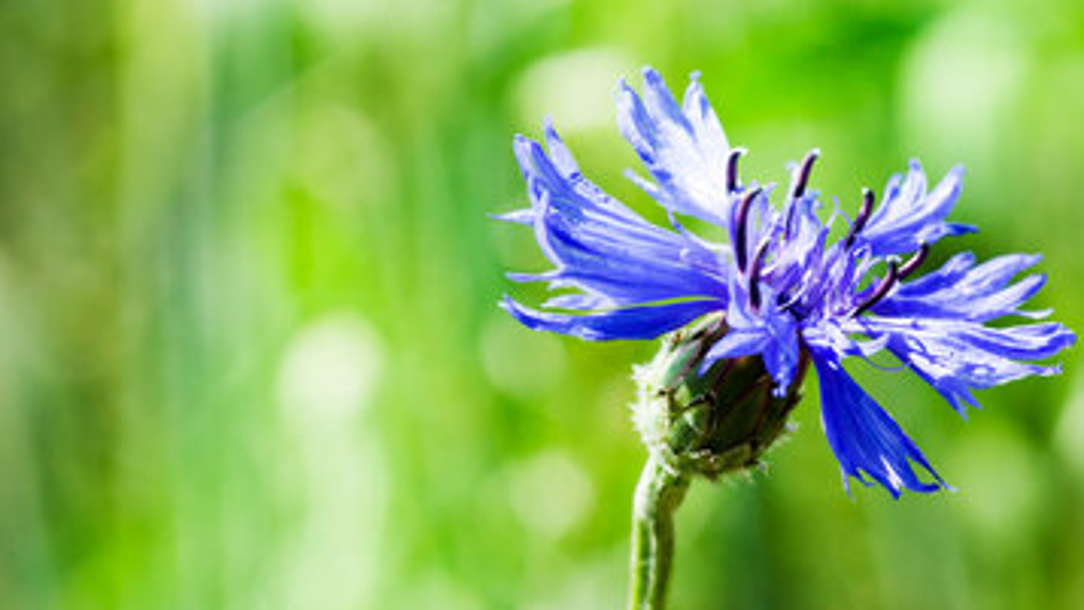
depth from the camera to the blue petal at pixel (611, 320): 17.2 centimetres.
